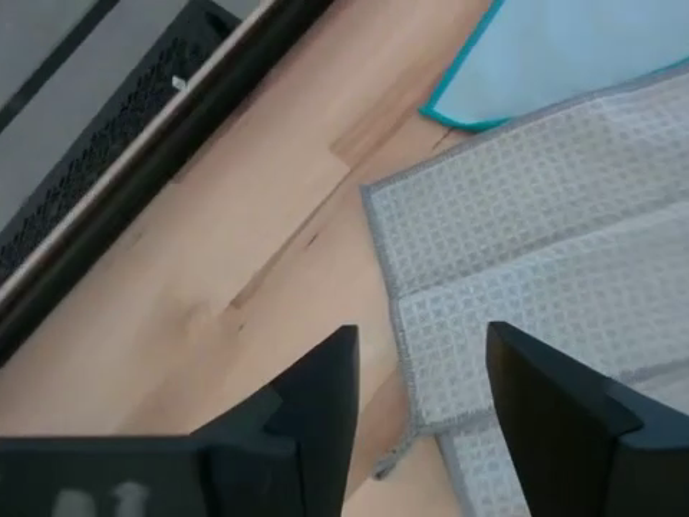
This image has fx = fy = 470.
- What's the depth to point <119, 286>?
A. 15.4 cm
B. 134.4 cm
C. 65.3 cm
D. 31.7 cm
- D
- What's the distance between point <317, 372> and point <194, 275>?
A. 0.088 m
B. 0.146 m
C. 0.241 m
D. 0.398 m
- C
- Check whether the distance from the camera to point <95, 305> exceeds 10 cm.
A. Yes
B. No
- A
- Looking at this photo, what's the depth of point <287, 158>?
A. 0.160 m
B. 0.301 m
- B
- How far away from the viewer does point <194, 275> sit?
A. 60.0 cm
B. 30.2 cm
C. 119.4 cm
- B
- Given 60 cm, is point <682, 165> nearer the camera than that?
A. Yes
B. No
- A
